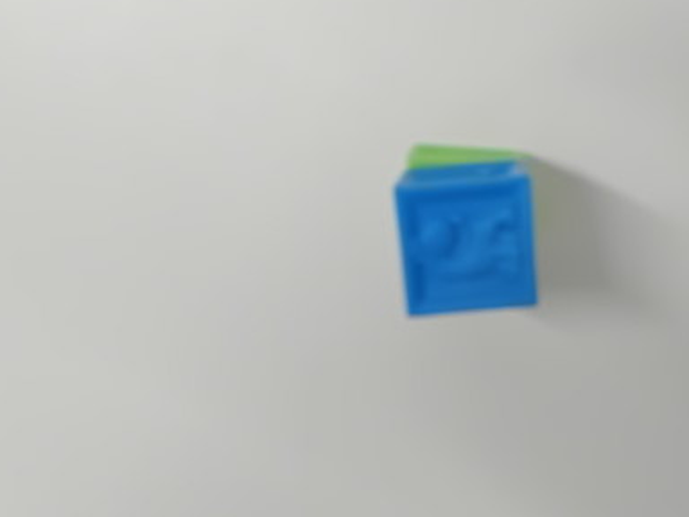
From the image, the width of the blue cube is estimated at 2.1 inches.
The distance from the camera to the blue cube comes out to 14.2 inches.
